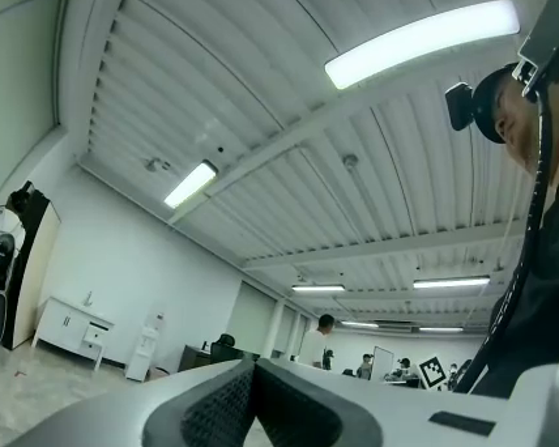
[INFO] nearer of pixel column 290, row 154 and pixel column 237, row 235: pixel column 290, row 154
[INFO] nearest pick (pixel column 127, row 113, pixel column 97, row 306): pixel column 127, row 113
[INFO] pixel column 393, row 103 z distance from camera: 145 centimetres
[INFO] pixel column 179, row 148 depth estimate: 227 centimetres
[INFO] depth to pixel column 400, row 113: 149 centimetres
